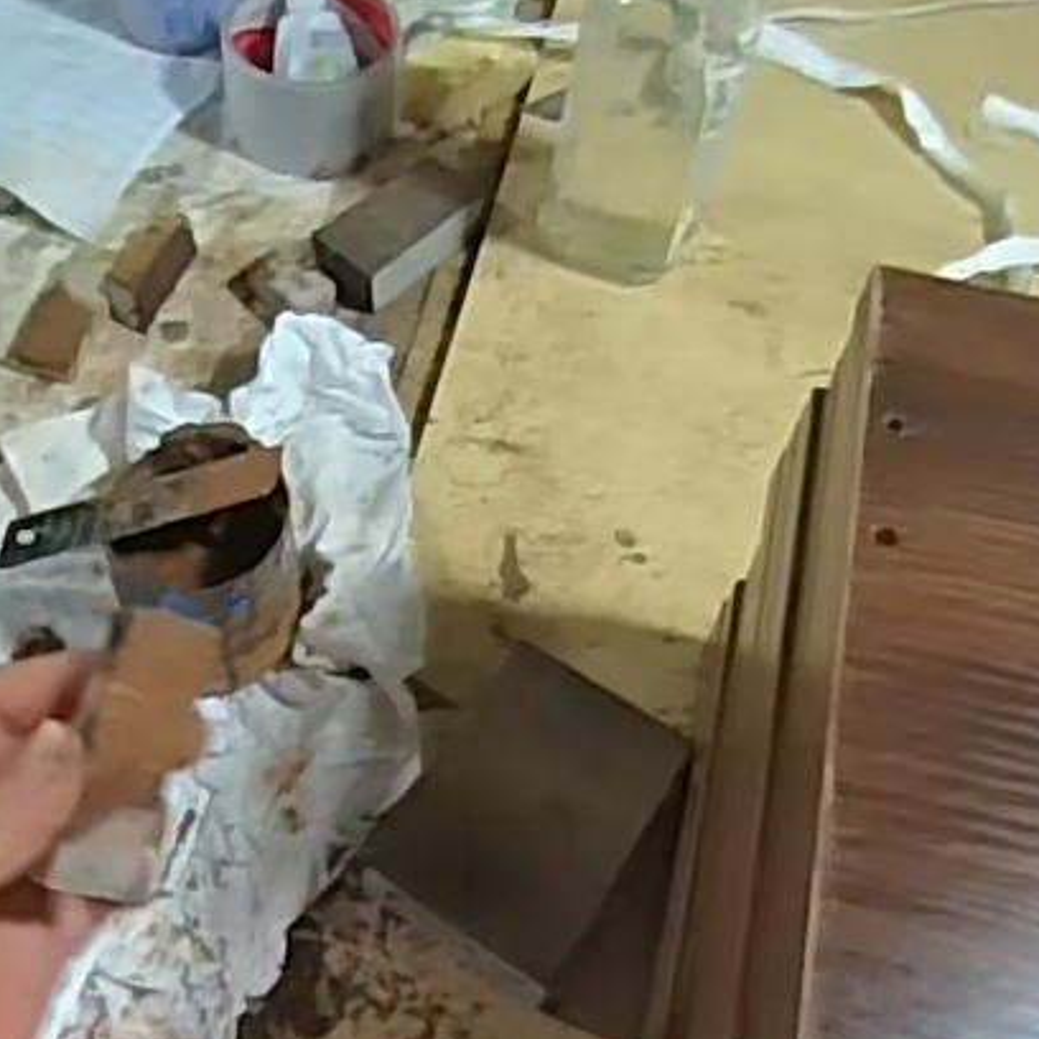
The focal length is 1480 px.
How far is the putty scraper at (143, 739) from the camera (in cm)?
36.1
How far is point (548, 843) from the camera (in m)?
0.484
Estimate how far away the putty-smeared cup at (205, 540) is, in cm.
53.2
